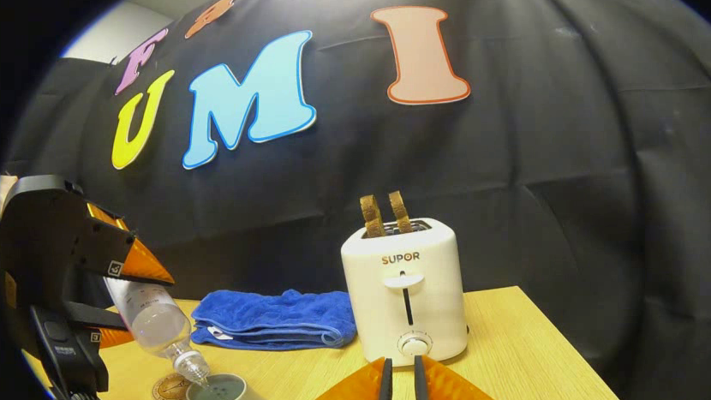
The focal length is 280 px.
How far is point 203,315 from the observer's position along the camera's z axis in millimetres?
407

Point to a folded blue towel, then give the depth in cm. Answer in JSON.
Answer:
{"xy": [274, 319], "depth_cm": 37.8}

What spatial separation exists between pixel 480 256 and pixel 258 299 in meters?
0.432

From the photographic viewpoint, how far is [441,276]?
239 mm

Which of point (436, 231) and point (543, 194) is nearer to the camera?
point (436, 231)

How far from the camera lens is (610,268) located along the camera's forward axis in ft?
1.107

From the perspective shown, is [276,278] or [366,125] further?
[276,278]

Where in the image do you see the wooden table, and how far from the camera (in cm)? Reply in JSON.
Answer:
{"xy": [535, 371], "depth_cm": 17.5}

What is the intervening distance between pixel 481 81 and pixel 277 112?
0.402m

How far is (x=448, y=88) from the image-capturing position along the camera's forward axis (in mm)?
465

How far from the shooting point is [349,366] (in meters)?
0.273

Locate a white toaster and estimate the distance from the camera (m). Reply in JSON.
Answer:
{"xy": [407, 295], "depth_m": 0.241}

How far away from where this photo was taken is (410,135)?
47.7 centimetres

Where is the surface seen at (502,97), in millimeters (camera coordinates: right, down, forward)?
(266, -237, 438)

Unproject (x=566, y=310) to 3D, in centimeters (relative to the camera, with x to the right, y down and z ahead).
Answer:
(40.4, 23.0, 36.9)

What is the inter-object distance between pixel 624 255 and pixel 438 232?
17.23 inches

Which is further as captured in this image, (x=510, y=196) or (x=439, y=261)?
(x=510, y=196)

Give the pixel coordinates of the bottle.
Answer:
[154, 319]

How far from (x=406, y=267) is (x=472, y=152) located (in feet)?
1.045

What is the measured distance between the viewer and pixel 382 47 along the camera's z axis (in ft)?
1.592

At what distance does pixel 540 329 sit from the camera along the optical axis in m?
0.250
